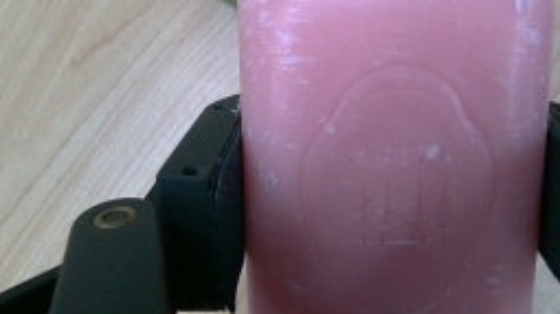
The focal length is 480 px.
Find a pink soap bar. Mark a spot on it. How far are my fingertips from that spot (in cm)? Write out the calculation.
Where the fingertips would meet: pixel (379, 150), depth ≈ 11.2 cm
Pink soap bar: pixel (398, 45), depth ≈ 7.7 cm
Ahead = object depth − fingertip depth = 7.7 − 11.2 = -3.5 cm
Right of the fingertips ≈ 0.0 cm
Down from the fingertips ≈ -1.9 cm
Distance = √(ahead² + right² + down²) = √((-3.5)² + 0.0² + (-1.9)²) = 4.0 cm
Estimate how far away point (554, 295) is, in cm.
17.6
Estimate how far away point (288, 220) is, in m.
0.084
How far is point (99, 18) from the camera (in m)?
0.174
